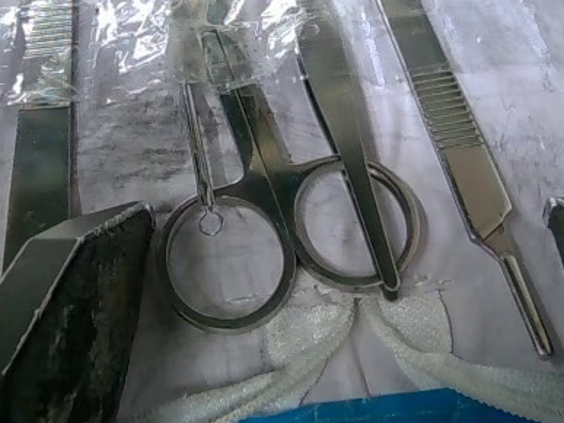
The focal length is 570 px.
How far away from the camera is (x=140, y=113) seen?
11.2 cm

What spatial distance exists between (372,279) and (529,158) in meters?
0.04

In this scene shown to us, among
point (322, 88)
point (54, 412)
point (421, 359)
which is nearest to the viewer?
point (54, 412)

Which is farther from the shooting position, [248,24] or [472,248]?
[248,24]

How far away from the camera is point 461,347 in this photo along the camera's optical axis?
0.09 metres

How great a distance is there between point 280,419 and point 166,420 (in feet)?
0.05

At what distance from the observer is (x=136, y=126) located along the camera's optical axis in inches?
4.36

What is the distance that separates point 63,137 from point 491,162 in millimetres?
81

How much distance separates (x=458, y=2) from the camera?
12.8 centimetres

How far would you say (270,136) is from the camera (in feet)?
0.36

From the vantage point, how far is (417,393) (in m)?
0.09

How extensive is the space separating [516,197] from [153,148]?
0.224 ft

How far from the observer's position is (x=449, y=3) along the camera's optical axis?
0.13 meters

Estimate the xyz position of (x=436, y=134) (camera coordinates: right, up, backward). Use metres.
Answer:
(0.030, 0.015, -0.108)

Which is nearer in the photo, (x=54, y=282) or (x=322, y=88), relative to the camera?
(x=54, y=282)

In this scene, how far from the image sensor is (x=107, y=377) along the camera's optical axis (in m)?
0.08

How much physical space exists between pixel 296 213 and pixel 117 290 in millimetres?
33

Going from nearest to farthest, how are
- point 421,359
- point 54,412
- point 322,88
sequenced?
point 54,412, point 421,359, point 322,88

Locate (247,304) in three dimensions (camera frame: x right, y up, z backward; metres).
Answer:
(-0.006, -0.015, -0.094)

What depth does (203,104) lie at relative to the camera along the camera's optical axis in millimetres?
113

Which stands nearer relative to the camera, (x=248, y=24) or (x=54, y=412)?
(x=54, y=412)

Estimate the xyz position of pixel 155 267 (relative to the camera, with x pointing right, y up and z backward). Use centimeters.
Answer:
(-2.1, -0.9, -9.7)

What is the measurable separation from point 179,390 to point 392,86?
0.07 meters
